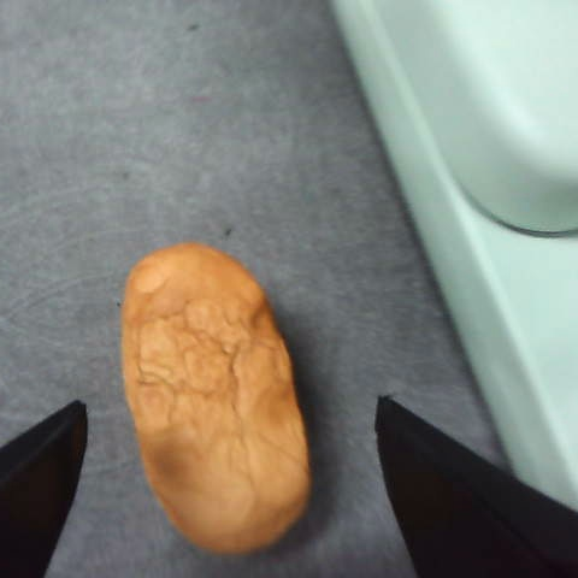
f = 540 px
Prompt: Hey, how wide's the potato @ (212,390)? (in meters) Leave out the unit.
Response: 0.047

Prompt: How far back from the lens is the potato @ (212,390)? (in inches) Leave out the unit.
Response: 5.9

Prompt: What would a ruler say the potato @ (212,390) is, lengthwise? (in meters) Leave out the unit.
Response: 0.089

